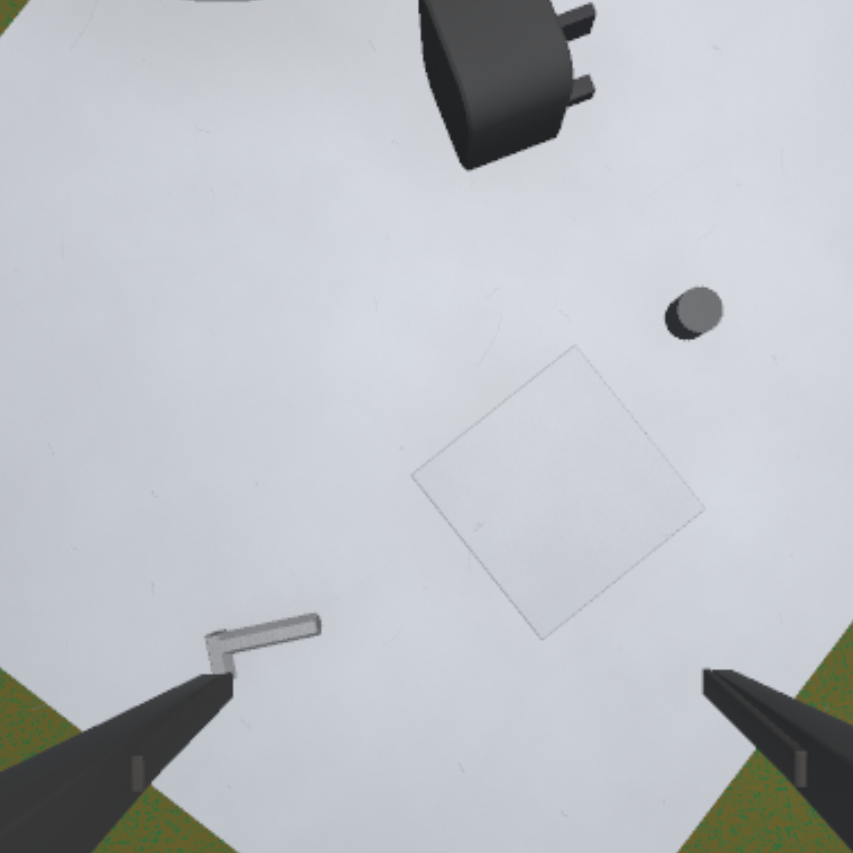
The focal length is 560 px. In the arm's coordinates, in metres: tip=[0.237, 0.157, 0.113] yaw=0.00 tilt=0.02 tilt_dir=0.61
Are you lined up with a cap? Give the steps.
Cap: pixel (693, 313)
Going straight down, the gripper lands at: (462, 596)
Offset right in the picture ≈ 0.081 m
Offset up in the picture ≈ 0.099 m
Picture right, in the arm's axes = (cos(yaw), sin(yaw)) = (cos(0.00), sin(0.00)) = (1.000, 0.000)
Picture up, in the arm's axes = (-sin(yaw), cos(yaw)) = (0.000, 1.000)
Move = offset right · picture right + offset up · picture up = 0.081 · (1.000, 0.000) + 0.099 · (0.000, 1.000) = (0.081, 0.099) m
Goal = tip + move = (0.237, 0.157) + (0.081, 0.099) = (0.318, 0.256) m
Length of the move = √(0.081² + 0.099²) = 0.128 m
Lined up (within 0.02 m)? 0.128 ≥ 0.02, so no
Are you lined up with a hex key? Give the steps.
Hex key: pixel (256, 639)
Going straight down, the gripper lands at: (462, 596)
Offset right in the picture ≈ -0.072 m
Offset up in the picture ≈ -0.013 m
Picture right, in the arm's axes = (cos(yaw), sin(yaw)) = (cos(0.00), sin(0.00)) = (1.000, 0.000)
Picture up, in the arm's axes = (-sin(yaw), cos(yaw)) = (0.000, 1.000)
Move = offset right · picture right + offset up · picture up = -0.072 · (1.000, 0.000) + (-0.013) · (0.000, 1.000) = (-0.072, -0.013) m
Goal = tip + move = (0.237, 0.157) + (-0.072, -0.013) = (0.165, 0.144) m
Length of the move = √((-0.072)² + (-0.013)²) = 0.073 m
Lined up (within 0.02 m)? 0.073 ≥ 0.02, so no
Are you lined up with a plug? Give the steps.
Plug: pixel (501, 59)
Going straight down, the gripper lands at: (462, 596)
Offset right in the picture ≈ 0.012 m
Offset up in the picture ≈ 0.167 m
Picture right, in the arm's axes = (cos(yaw), sin(yaw)) = (cos(0.00), sin(0.00)) = (1.000, 0.000)
Picture up, in the arm's axes = (-sin(yaw), cos(yaw)) = (0.000, 1.000)
Move = offset right · picture right + offset up · picture up = 0.012 · (1.000, 0.000) + 0.167 · (0.000, 1.000) = (0.012, 0.167) m
Goal = tip + move = (0.237, 0.157) + (0.012, 0.167) = (0.249, 0.324) m
Length of the move = √(0.012² + 0.167²) = 0.167 m
Lined up (within 0.02 m)? 0.167 ≥ 0.02, so no
